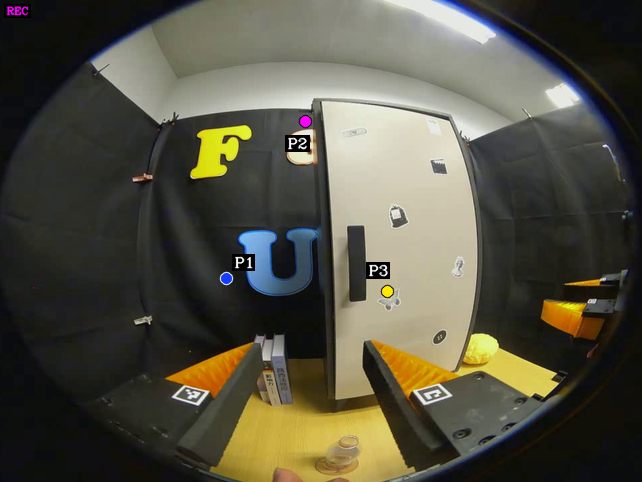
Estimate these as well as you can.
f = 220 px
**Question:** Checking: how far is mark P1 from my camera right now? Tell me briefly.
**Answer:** I'd say 0.798 m.

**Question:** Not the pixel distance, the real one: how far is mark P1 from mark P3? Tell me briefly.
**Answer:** 0.662 m

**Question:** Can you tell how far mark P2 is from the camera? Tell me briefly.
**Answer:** Mark P2 sits about 0.915 m away.

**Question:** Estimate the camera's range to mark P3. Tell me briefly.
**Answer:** Looks like 0.383 m.

